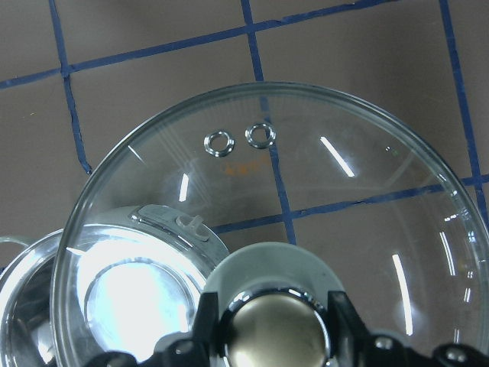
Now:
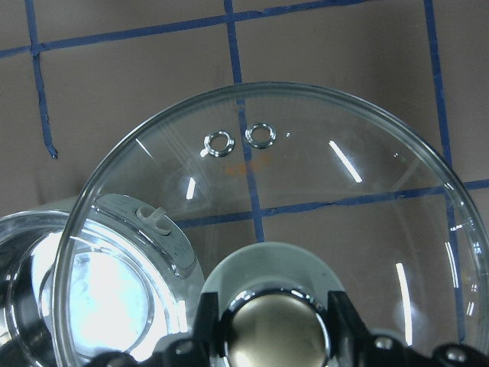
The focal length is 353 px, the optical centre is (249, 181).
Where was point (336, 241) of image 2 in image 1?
[367, 239]
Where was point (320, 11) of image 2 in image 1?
[337, 16]
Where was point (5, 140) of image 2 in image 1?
[41, 159]
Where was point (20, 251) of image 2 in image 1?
hidden
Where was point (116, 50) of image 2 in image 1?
[142, 66]
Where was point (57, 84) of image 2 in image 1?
[88, 103]
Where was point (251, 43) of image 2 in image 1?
[272, 52]
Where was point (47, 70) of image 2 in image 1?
[78, 90]
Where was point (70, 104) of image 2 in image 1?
[101, 121]
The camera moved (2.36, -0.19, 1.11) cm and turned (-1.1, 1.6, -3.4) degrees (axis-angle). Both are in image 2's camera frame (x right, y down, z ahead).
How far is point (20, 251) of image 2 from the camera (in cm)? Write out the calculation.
Same point in image 1: hidden, so can't triangulate
Estimated depth ~ 36.7 cm
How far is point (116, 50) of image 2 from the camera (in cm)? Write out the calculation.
Same point in image 1: (142, 66)
Lens distortion: small
Corrected for the turn = (142, 66) rotated by (1.1, -1.6, 3.4) degrees = (138, 51)
Shift in x = 138 - 116 = 22 px
Pixels from centre = 138 - 249 = -111 px
Depth = (focal length * move right - pixels from centre * move ahead) / shift = (353 * 2.36 - (-111) * 1.11) / 22 = (833.08 - (-123.21)) / 22 = 956.29 / 22 = 43.5 cm
